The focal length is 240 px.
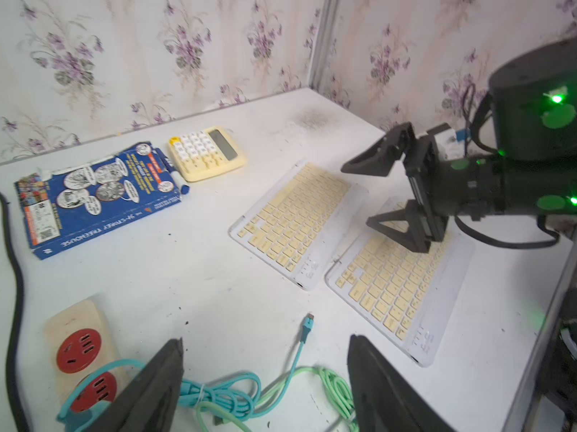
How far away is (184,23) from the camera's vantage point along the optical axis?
508mm

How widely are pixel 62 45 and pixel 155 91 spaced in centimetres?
16.7

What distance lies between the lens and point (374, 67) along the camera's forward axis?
700 millimetres

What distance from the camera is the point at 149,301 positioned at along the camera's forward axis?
283 mm

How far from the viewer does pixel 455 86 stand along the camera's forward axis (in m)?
0.589

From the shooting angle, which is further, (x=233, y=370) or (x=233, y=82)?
(x=233, y=82)

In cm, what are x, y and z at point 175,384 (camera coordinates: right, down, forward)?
(-4.1, 5.7, 8.5)

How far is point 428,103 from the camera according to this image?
0.642 m

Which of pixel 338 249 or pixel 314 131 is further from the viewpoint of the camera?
pixel 314 131

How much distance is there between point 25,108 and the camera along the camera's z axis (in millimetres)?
401

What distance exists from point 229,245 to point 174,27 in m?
0.474

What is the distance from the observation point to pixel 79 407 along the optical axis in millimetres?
192

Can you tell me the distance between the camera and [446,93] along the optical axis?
606 mm

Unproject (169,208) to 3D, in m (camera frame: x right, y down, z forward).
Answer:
(-0.193, -0.011, 0.376)

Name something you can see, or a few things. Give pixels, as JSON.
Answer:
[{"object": "bundled teal cable", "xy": [223, 392]}]

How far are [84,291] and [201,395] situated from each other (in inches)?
7.53

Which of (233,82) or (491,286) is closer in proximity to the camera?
(491,286)

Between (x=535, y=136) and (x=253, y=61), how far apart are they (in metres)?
0.645
